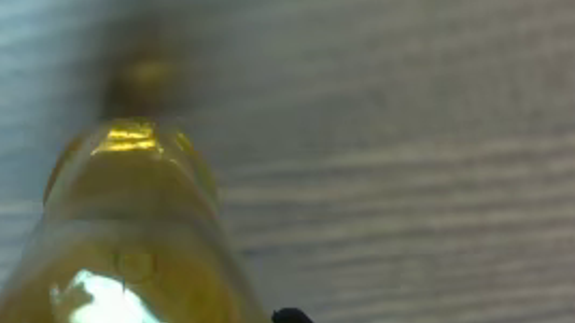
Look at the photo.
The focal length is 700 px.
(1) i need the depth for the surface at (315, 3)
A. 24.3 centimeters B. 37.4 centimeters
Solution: A
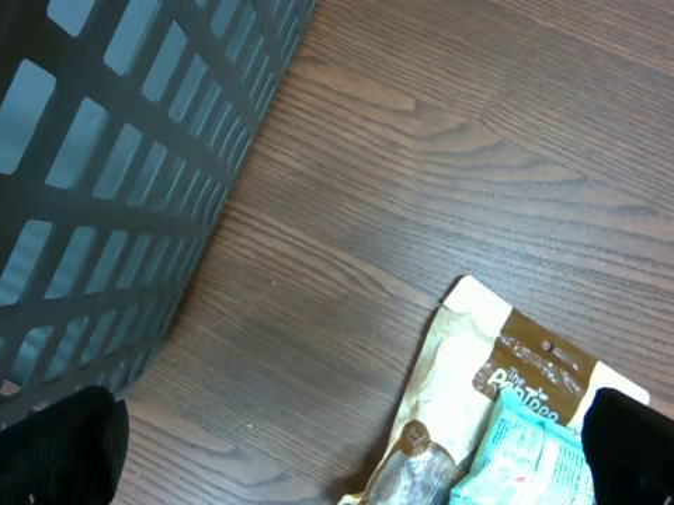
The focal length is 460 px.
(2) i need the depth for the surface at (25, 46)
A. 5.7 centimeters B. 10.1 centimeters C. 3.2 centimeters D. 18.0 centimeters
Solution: B
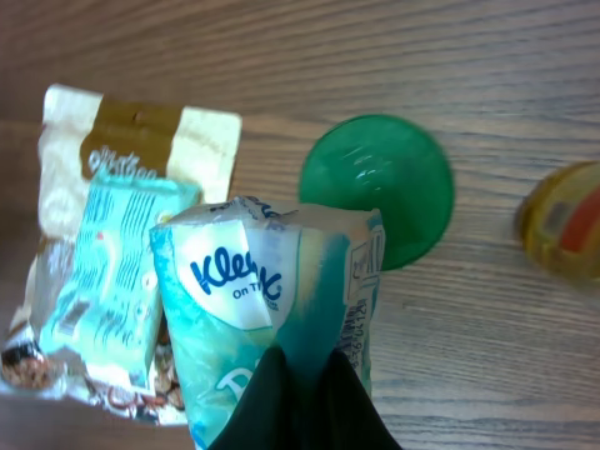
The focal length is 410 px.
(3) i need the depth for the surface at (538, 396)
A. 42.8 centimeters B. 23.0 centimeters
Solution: B
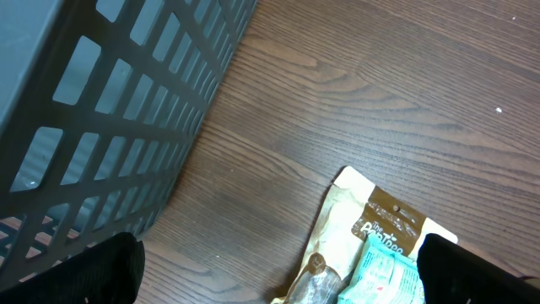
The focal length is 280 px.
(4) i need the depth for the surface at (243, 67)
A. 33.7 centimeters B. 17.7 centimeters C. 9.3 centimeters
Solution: A
